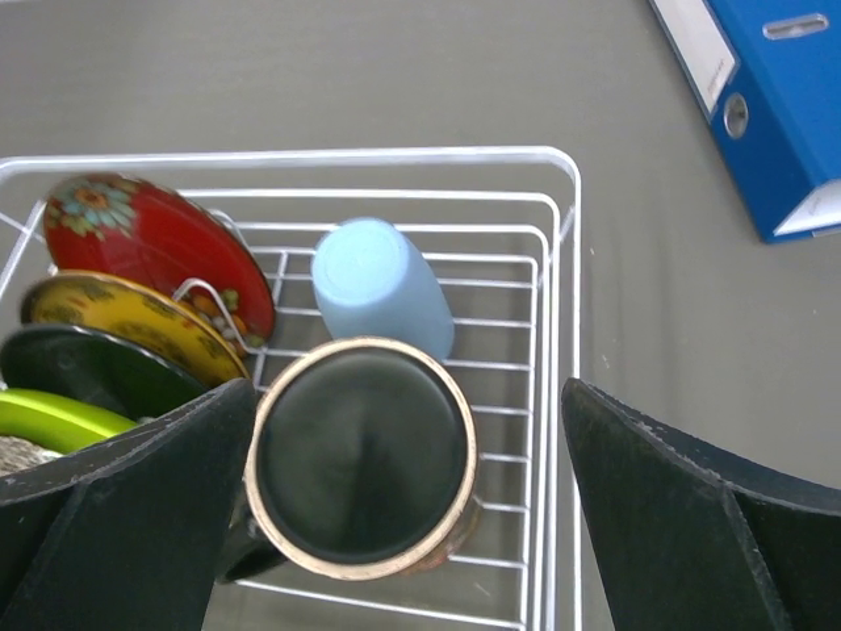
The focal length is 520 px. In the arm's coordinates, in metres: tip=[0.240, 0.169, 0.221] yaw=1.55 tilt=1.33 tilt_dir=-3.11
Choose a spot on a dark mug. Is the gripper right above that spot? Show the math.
Dark mug: at (363, 463)
Going straight down, the gripper lands at: (439, 440)
Offset right in the picture: about -0.031 m
Offset up in the picture: about -0.009 m
Picture right, in the arm's axes = (cos(yaw), sin(yaw)) = (cos(1.55), sin(1.55)) = (0.021, 1.000)
Picture up, in the arm's axes = (-sin(yaw), cos(yaw)) = (-1.000, 0.021)
Move = offset right * picture right + offset up * picture up = -0.031 * (0.021, 1.000) + (-0.009) * (-1.000, 0.021) = (0.008, -0.031) m
Goal = tip + move = (0.240, 0.169) + (0.008, -0.031) = (0.248, 0.138) m
Length of the move = sqrt(0.008^2 + (-0.031)^2) = 0.032 m
Lined up (within 0.02 m)? 0.032 >= 0.02, so no
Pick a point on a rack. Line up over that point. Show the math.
Rack: at (480, 210)
Going straight down, the gripper lands at: (439, 440)
Offset right in the picture: about 0.018 m
Offset up in the picture: about 0.203 m
Picture right, in the arm's axes = (cos(yaw), sin(yaw)) = (cos(1.55), sin(1.55)) = (0.021, 1.000)
Picture up, in the arm's axes = (-sin(yaw), cos(yaw)) = (-1.000, 0.021)
Move = offset right * picture right + offset up * picture up = 0.018 * (0.021, 1.000) + 0.203 * (-1.000, 0.021) = (-0.203, 0.022) m
Goal = tip + move = (0.240, 0.169) + (-0.203, 0.022) = (0.037, 0.191) m
Length of the move = sqrt((-0.203)^2 + 0.022^2) = 0.204 m
Already lined up (within 0.02 m)? 0.204 >= 0.02, so no
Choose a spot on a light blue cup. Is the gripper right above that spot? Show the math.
Light blue cup: at (375, 285)
Going straight down, the gripper lands at: (439, 440)
Offset right in the picture: about -0.031 m
Offset up in the picture: about 0.075 m
Picture right, in the arm's axes = (cos(yaw), sin(yaw)) = (cos(1.55), sin(1.55)) = (0.021, 1.000)
Picture up, in the arm's axes = (-sin(yaw), cos(yaw)) = (-1.000, 0.021)
Move = offset right * picture right + offset up * picture up = -0.031 * (0.021, 1.000) + 0.075 * (-1.000, 0.021) = (-0.076, -0.029) m
Goal = tip + move = (0.240, 0.169) + (-0.076, -0.029) = (0.164, 0.140) m
Length of the move = sqrt((-0.076)^2 + (-0.029)^2) = 0.081 m
Lined up (within 0.02 m)? 0.081 >= 0.02, so no
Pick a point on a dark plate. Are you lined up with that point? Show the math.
Dark plate: at (92, 367)
Going straight down, the gripper lands at: (439, 440)
Offset right in the picture: about -0.187 m
Offset up in the picture: about 0.048 m
Picture right, in the arm's axes = (cos(yaw), sin(yaw)) = (cos(1.55), sin(1.55)) = (0.021, 1.000)
Picture up, in the arm's axes = (-sin(yaw), cos(yaw)) = (-1.000, 0.021)
Move = offset right * picture right + offset up * picture up = -0.187 * (0.021, 1.000) + 0.048 * (-1.000, 0.021) = (-0.052, -0.186) m
Goal = tip + move = (0.240, 0.169) + (-0.052, -0.186) = (0.188, -0.017) m
Length of the move = sqrt((-0.052)^2 + (-0.186)^2) = 0.193 m
Lined up (within 0.02 m)? 0.193 >= 0.02, so no
